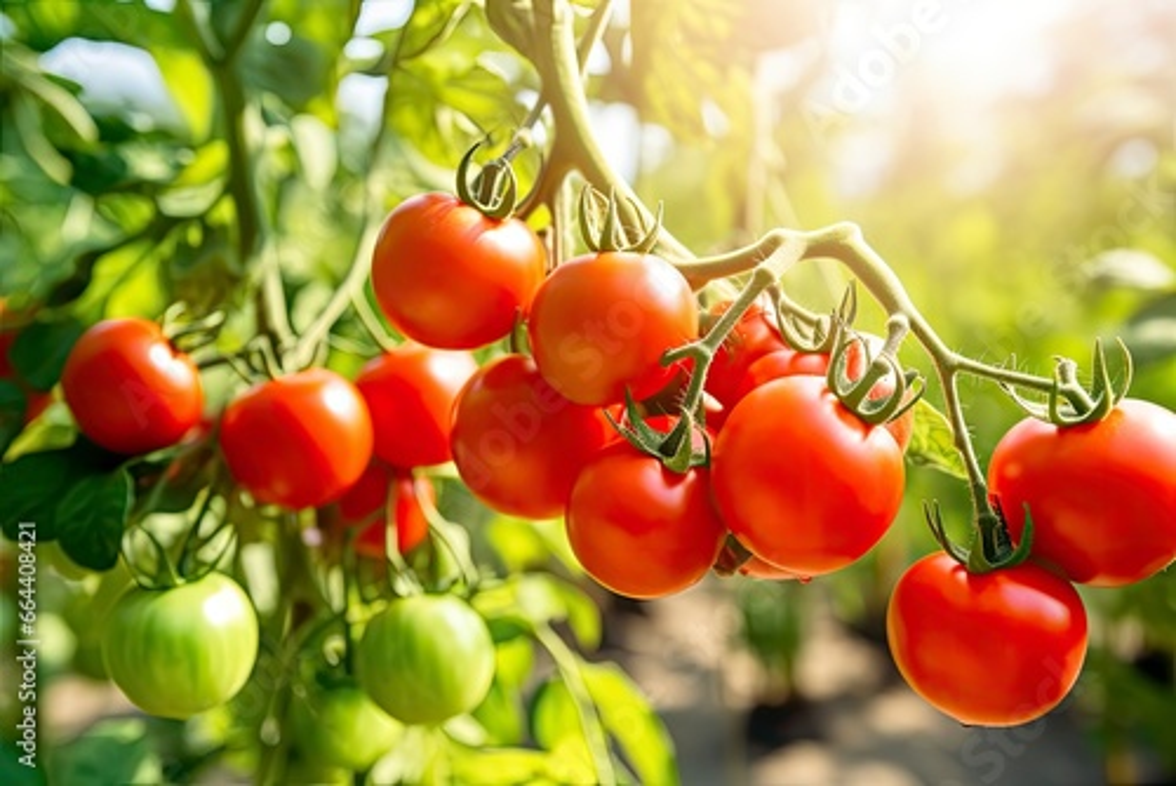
- check: width of the green tomato seen at (182, 645) < 0.03 m?
= No
- Could a parallel gripper set to 0.045 m close around the green leaf seen at (95, 518)?
= Yes
- Give me the width of the tomato seen at (986, 638), please. [meters]
= 0.050
